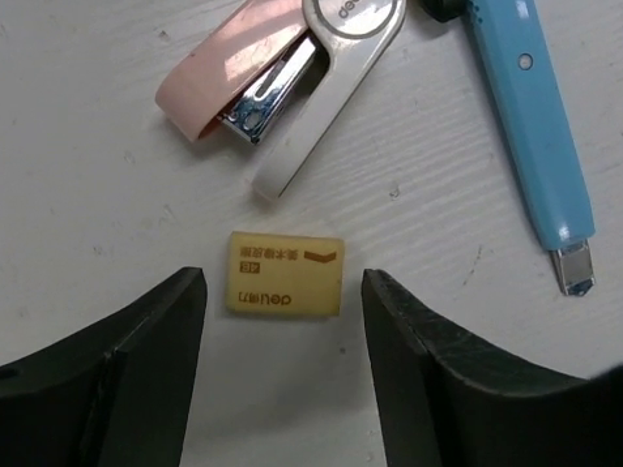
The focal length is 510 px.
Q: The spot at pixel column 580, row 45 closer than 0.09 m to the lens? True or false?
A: False
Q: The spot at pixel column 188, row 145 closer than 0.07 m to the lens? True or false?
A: False
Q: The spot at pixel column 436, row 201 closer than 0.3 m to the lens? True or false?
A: True
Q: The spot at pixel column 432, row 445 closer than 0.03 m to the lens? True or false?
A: False
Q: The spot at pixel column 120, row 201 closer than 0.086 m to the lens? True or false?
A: False
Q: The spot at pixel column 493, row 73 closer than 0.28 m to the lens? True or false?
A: True
